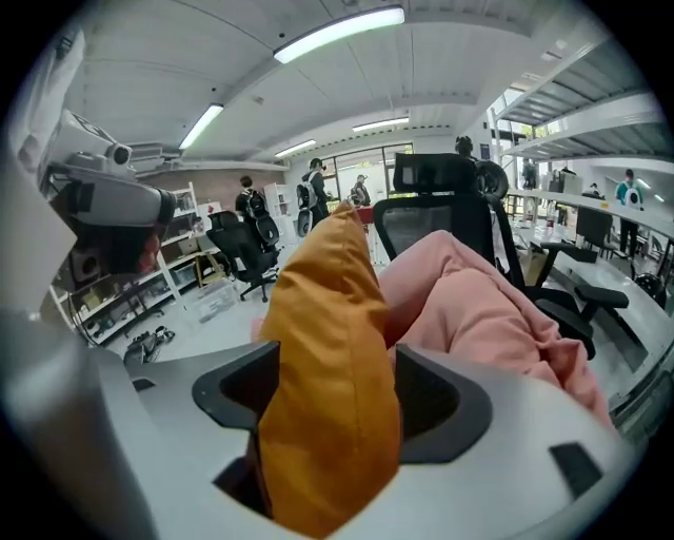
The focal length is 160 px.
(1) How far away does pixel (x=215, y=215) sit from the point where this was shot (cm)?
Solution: Pixel (x=215, y=215) sits about 121 centimeters away.
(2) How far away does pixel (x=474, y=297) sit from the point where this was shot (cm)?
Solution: Pixel (x=474, y=297) sits about 15 centimeters away.
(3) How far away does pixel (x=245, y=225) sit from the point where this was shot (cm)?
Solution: Pixel (x=245, y=225) sits about 141 centimeters away.
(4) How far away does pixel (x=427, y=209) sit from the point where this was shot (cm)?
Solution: Pixel (x=427, y=209) sits about 54 centimeters away.
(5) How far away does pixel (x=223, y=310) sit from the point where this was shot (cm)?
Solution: Pixel (x=223, y=310) sits about 165 centimeters away.
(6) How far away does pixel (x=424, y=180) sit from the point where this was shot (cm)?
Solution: Pixel (x=424, y=180) sits about 51 centimeters away.
